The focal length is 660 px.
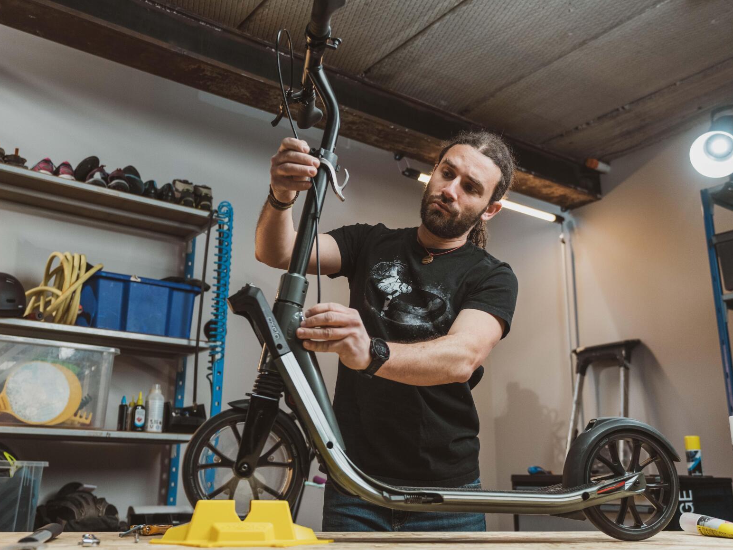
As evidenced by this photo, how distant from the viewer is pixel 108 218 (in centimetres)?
290

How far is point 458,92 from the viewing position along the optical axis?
3.42 m

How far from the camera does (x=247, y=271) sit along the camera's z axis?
10.8ft

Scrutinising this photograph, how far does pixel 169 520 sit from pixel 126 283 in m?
0.96

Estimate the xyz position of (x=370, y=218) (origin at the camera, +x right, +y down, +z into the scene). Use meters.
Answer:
(0.02, -0.32, 3.78)

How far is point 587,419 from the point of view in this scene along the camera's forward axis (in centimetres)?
378

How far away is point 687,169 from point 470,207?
2.69 m

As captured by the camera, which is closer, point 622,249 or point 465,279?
point 465,279

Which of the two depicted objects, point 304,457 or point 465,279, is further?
point 465,279

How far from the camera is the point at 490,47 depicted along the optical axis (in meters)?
3.04

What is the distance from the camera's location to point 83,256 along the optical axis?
2587mm

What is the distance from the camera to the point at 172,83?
3.25 metres

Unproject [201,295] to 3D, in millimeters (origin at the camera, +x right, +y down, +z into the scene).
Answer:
(-702, 88, 2805)

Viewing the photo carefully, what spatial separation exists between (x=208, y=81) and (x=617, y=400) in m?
2.71

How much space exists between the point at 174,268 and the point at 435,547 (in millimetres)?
2558

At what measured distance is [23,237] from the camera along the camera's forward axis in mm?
2727

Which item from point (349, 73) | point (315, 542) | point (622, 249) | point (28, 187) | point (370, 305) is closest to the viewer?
point (315, 542)

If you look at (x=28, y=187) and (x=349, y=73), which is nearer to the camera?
(x=28, y=187)

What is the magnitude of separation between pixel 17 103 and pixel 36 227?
549 millimetres

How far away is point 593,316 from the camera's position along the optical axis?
3.94 meters

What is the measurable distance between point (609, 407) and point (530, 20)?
6.98 feet

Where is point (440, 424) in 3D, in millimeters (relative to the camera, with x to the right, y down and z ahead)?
(148, 300, 1333)

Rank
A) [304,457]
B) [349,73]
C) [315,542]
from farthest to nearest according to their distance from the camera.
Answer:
[349,73]
[304,457]
[315,542]
